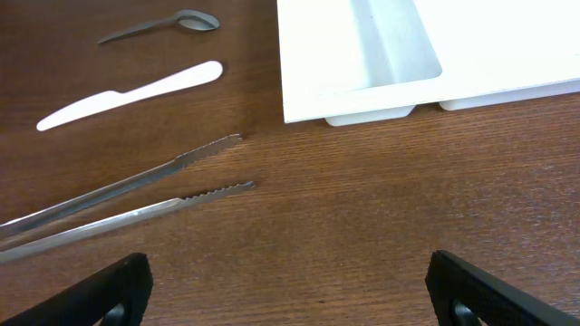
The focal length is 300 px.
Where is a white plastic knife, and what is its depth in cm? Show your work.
Position in the image: (202, 73)
Edges: (41, 120), (222, 67)
Size in the image = √((222 - 41)² + (120 - 67)²) = 189 px
Real size ≈ 17.3 cm
Distance = focal length · real size / size in the image = 300 · 17.3 / 189 = 27.5 cm
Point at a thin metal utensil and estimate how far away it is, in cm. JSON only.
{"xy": [168, 206], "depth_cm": 20.3}
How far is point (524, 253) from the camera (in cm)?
15.6
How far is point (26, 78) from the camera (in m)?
0.301
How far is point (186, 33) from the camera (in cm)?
29.1
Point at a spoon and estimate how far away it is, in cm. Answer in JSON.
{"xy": [196, 21], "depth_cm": 28.9}
